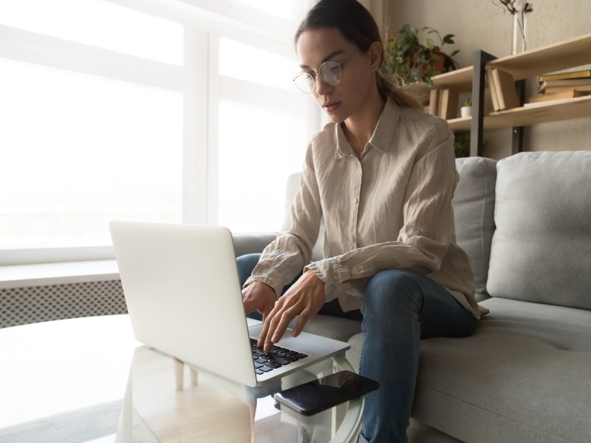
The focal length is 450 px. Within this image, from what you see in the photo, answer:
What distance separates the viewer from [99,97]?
2.17m

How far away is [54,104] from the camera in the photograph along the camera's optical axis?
80.4 inches

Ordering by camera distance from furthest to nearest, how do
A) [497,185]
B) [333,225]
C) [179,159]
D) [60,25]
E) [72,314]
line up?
[179,159], [60,25], [72,314], [497,185], [333,225]

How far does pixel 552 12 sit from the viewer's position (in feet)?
7.72

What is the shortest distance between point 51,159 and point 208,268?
1.79 metres

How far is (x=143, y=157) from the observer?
2301 millimetres

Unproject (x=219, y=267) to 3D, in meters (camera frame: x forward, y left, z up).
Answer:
(0.56, 0.09, -0.06)

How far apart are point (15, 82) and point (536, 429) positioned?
2210 millimetres

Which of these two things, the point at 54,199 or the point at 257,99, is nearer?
the point at 54,199

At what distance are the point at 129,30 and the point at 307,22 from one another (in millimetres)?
1522

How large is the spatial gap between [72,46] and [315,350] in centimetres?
195

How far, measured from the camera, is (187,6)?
2.30m

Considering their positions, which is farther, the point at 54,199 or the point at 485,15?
the point at 485,15

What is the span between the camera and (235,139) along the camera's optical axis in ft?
8.70

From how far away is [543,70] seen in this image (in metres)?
2.33

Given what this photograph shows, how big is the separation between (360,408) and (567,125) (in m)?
2.32

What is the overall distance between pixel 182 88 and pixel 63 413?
6.75 feet

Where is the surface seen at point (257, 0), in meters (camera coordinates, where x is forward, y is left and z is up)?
(2.65, 0.22, 1.29)

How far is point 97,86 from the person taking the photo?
216cm

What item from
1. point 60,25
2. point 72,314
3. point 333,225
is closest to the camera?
point 333,225

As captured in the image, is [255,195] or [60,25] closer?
[60,25]

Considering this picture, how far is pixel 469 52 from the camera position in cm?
275

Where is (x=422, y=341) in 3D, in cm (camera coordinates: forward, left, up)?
(90, -26, -24)
